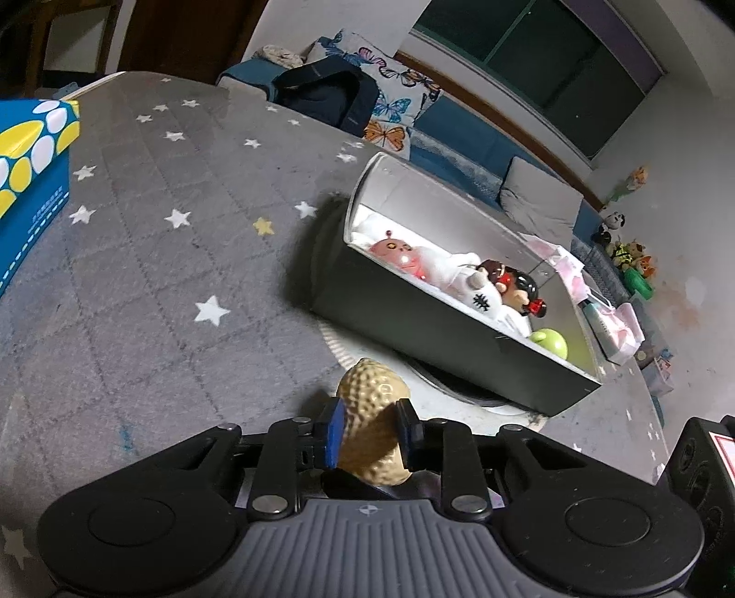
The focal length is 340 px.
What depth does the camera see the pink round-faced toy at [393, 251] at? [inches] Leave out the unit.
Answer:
10.6
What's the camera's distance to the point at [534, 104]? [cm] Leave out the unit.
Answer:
218.2
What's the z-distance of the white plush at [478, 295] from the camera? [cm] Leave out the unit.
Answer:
30.7
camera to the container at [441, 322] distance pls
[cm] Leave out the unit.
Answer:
24.1
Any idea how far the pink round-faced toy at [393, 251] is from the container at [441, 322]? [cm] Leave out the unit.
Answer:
7.2
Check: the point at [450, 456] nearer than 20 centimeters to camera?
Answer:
Yes.
